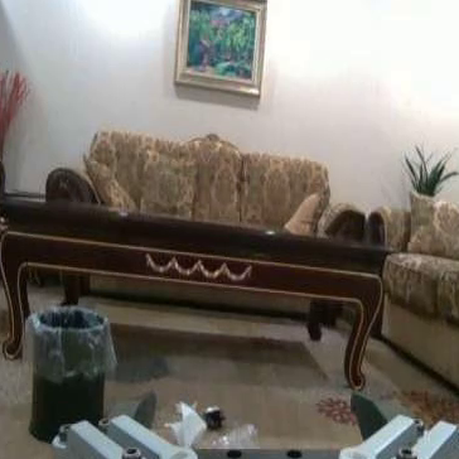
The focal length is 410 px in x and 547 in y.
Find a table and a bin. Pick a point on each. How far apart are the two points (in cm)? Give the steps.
Table: pixel (192, 255), depth ≈ 172.8 cm
Bin: pixel (68, 371), depth ≈ 115.8 cm
Difference across the image ≈ 39.2 cm
Depth difference = 172.8 − 115.8 = 57.0 cm
Distance = √(difference across the image² + depth difference²) = √(39.2² + 57.0²) = 69.2 cm
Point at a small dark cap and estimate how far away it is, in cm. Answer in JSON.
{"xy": [213, 418], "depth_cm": 135.0}
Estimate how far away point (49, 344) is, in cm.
115.0
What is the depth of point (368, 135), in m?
3.776
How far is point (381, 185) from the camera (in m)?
3.824
